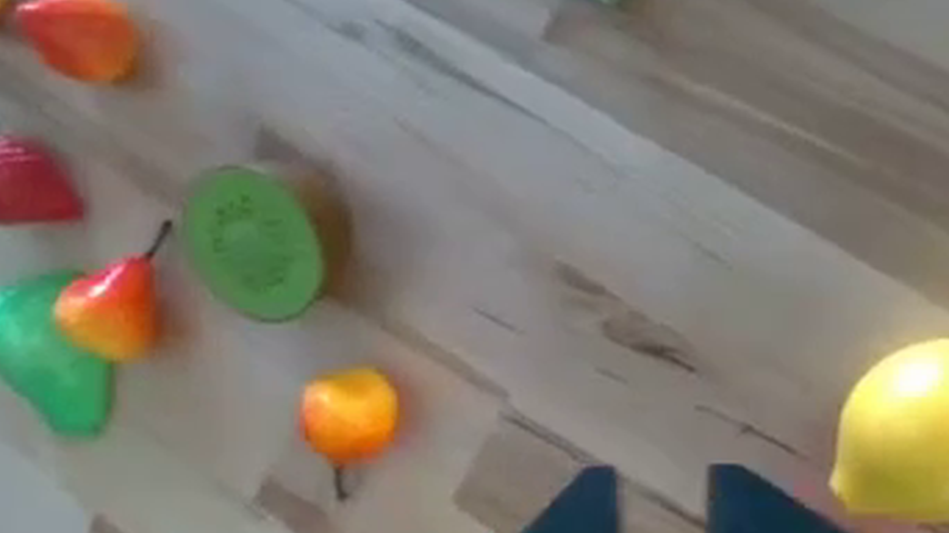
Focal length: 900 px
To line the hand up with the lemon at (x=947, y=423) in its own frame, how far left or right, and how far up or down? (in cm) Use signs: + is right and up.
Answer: (7.3, -3.6)
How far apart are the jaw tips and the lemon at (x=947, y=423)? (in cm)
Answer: 12.4
